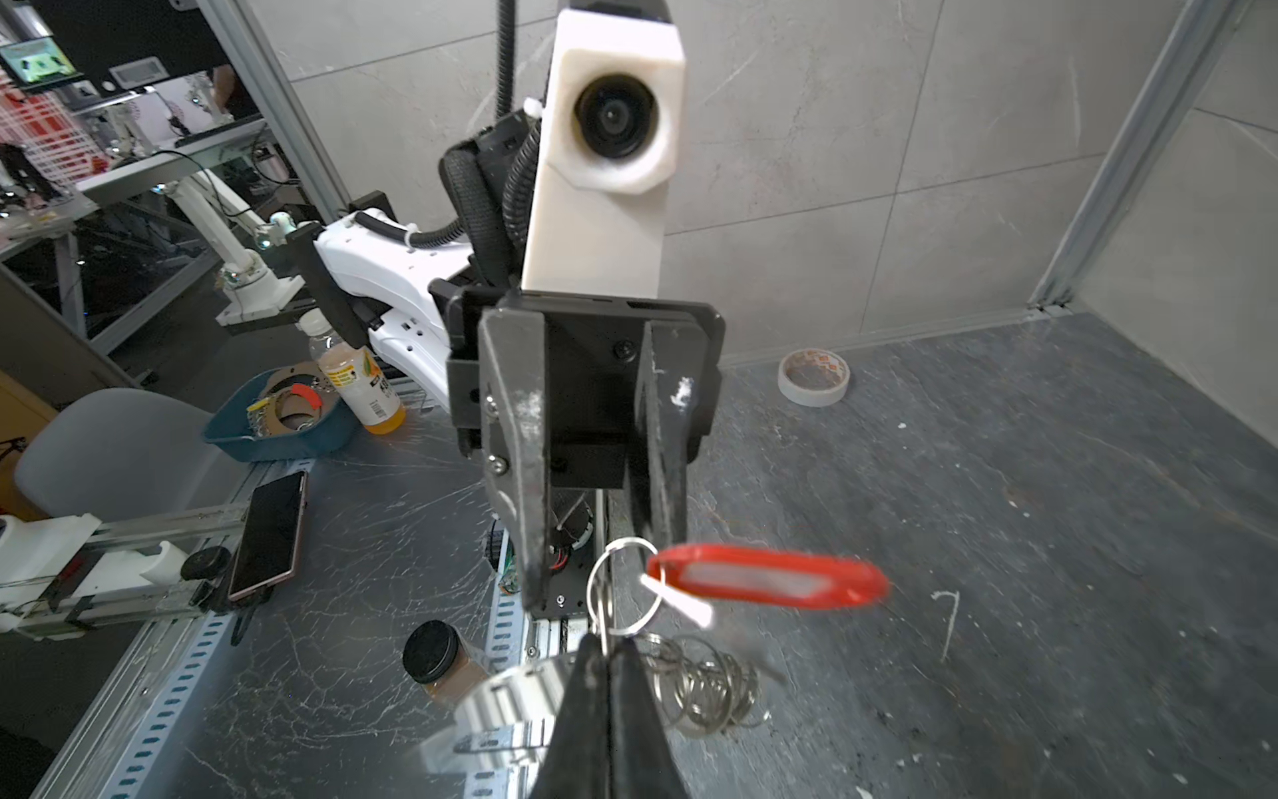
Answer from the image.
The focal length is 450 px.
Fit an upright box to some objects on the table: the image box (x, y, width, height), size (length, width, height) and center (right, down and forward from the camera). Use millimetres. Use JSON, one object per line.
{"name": "small jar with black lid", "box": [402, 620, 88, 90], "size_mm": [45, 44, 107], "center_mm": [-161, 230, 393]}

